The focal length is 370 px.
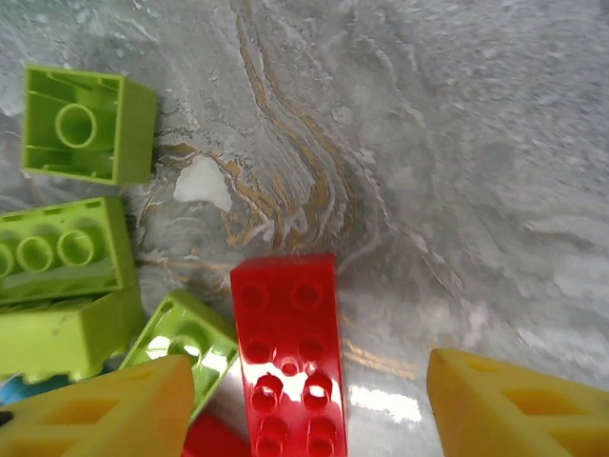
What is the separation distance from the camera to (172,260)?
136 mm

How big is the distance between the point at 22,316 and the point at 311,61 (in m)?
0.12

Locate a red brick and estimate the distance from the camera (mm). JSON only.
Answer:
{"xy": [290, 362], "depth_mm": 114}

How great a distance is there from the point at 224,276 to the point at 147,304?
0.03 m

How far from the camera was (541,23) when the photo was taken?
4.39 inches

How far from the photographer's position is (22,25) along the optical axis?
0.13 meters

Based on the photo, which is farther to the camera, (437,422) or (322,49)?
(322,49)

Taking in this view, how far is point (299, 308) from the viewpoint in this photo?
110 millimetres

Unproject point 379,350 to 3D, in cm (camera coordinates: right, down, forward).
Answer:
(2.6, 4.3, 13.1)

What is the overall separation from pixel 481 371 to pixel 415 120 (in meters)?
0.08

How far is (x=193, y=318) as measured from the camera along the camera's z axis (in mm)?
123

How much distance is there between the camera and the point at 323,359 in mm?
113

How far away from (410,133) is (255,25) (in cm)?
6.2

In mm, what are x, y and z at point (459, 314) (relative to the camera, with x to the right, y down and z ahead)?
(52, 29, 126)

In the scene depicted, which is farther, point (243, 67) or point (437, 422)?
point (243, 67)

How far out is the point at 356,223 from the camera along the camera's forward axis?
12.6cm

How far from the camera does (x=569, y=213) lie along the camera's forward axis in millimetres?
117
